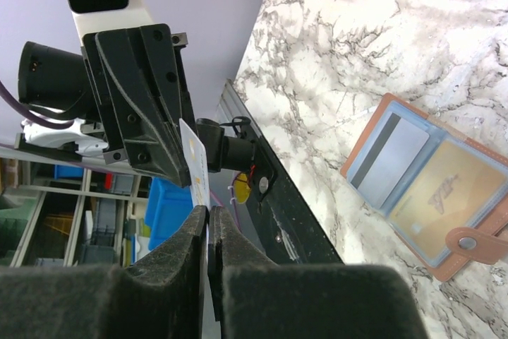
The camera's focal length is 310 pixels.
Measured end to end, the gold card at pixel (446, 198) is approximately 9 cm.
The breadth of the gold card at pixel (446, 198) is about 5 cm.
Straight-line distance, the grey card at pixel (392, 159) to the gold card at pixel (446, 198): 6 cm.
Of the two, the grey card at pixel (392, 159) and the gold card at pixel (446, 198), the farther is the grey card.
